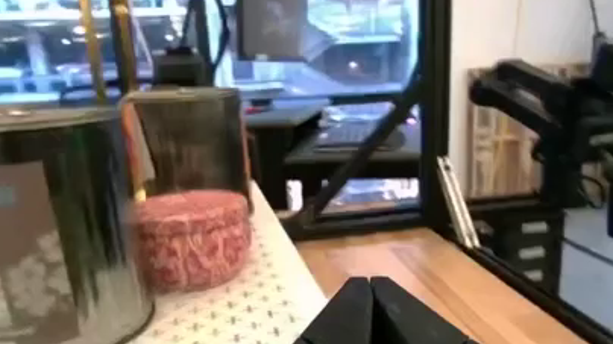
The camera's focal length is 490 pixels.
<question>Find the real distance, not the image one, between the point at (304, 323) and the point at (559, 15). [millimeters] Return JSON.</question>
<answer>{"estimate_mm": 3946}</answer>
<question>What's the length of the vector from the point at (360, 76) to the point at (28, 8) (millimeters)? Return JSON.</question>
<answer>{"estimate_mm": 2233}</answer>
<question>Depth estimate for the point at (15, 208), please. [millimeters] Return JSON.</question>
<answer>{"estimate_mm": 155}</answer>
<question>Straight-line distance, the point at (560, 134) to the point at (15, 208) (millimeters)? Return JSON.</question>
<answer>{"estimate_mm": 848}</answer>
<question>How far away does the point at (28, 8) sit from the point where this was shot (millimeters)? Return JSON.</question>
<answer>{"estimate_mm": 3285}</answer>
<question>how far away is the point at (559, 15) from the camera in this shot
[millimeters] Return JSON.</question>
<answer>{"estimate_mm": 3516}</answer>
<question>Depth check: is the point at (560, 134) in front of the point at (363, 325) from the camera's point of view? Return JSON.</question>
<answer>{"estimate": false}</answer>
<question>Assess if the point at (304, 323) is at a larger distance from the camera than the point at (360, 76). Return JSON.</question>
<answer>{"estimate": false}</answer>
